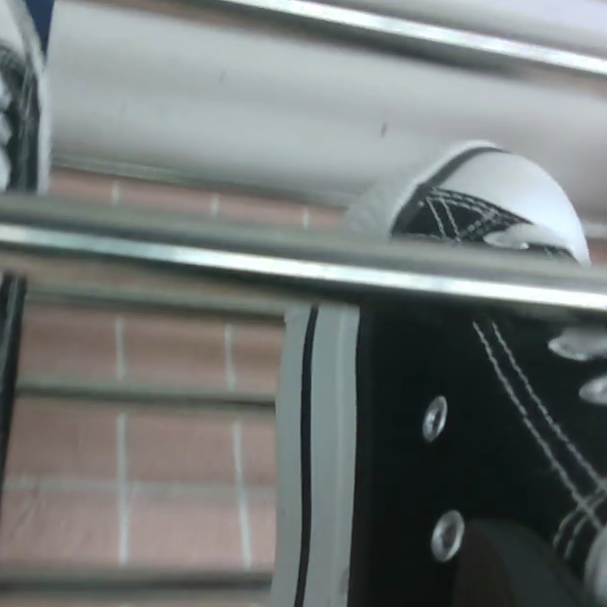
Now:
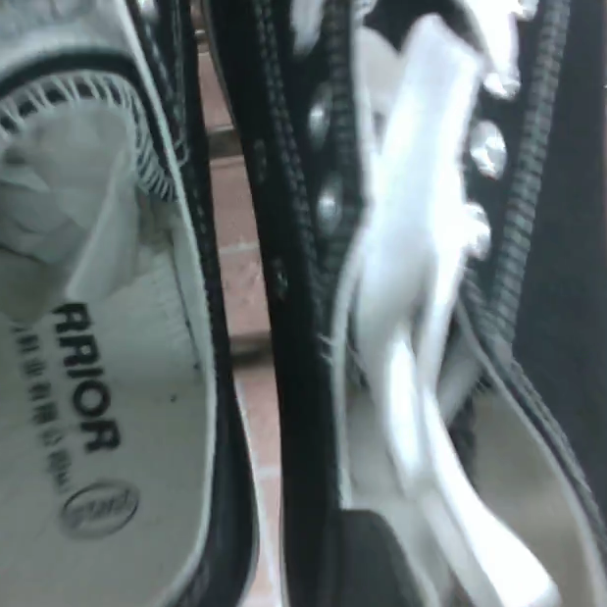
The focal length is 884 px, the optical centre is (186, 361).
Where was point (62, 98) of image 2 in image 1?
out of view
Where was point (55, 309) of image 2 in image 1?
out of view
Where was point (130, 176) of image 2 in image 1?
out of view
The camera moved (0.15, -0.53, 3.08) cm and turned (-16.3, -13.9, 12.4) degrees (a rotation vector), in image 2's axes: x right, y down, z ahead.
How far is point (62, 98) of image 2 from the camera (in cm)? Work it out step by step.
Match in image 1: out of view, so can't triangulate
Depth ≈ 14.6 cm
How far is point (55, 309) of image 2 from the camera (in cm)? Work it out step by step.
Match in image 1: out of view, so can't triangulate
Depth ≈ 19.9 cm
